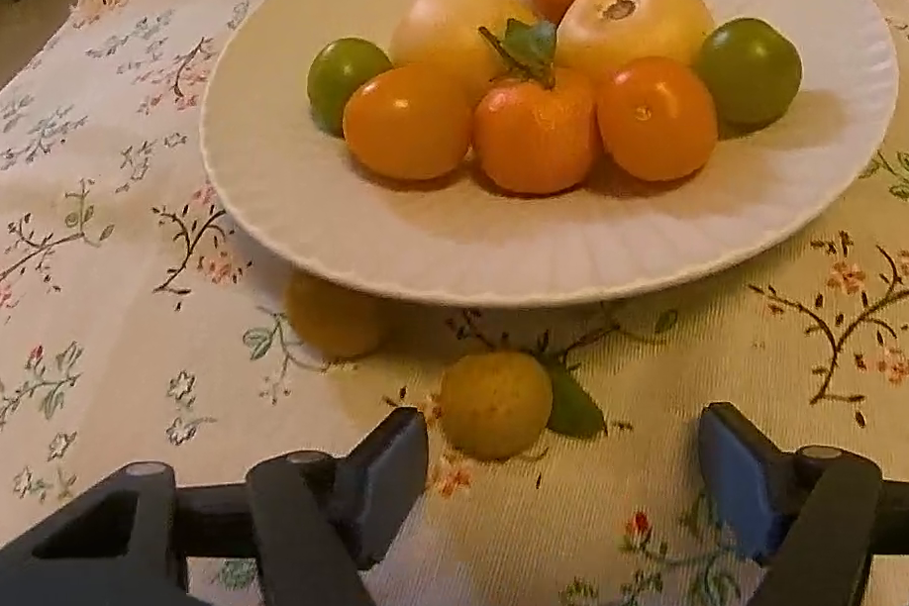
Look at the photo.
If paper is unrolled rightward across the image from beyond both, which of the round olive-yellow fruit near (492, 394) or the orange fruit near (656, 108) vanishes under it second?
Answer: the orange fruit
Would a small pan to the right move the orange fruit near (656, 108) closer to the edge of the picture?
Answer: no
